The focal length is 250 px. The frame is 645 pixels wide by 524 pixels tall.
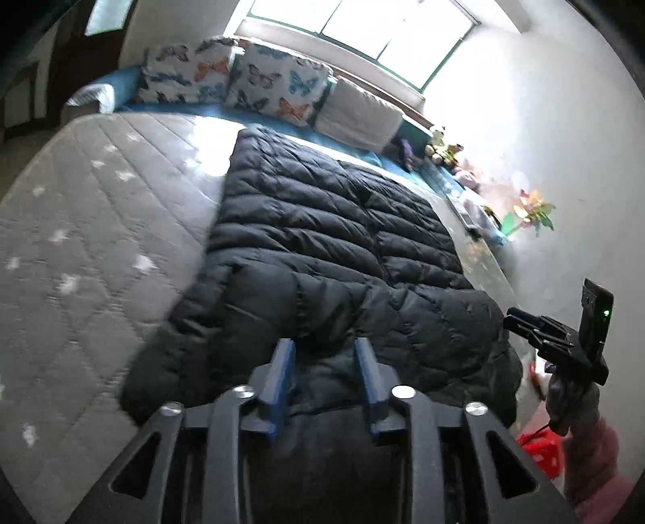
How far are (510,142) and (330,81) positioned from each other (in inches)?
72.39

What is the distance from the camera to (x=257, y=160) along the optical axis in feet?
1.10

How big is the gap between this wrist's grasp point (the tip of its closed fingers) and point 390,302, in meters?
0.11

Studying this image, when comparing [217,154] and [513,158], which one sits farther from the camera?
[513,158]

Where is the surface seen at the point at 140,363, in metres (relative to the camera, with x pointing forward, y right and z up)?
(0.126, -0.120, -0.058)

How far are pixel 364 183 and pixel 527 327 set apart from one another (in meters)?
0.39

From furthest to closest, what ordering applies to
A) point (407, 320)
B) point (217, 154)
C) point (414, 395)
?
point (217, 154)
point (407, 320)
point (414, 395)

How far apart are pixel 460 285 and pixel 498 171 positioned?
7.626ft

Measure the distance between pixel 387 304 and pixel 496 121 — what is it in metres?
2.94

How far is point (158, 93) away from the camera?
110.8cm

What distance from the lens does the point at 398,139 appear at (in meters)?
2.33

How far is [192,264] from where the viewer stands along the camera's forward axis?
26.2 centimetres

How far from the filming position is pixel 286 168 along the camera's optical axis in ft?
1.18

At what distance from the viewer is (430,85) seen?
2.58 meters

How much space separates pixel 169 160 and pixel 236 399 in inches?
17.04

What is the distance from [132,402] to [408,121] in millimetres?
2955

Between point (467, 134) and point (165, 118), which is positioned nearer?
point (165, 118)

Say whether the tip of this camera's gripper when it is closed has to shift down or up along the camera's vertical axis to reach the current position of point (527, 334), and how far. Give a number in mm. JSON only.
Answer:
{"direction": "down", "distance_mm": 41}

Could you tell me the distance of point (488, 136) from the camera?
190.0 centimetres

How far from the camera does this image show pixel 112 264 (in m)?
0.21

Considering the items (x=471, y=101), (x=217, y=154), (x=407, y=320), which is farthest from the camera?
(x=471, y=101)

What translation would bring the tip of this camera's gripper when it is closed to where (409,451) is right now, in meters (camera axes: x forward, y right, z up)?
(-0.082, 0.022, -0.009)

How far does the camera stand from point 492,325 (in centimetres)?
24.2

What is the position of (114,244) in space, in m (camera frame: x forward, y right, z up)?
(0.222, -0.250, 0.039)

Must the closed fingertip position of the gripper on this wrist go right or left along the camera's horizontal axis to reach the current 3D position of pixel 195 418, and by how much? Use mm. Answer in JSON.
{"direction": "left", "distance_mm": 38}

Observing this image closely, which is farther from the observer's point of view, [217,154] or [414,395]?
[217,154]

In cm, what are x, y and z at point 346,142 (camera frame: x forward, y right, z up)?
(198.1, 22.5, 120.5)
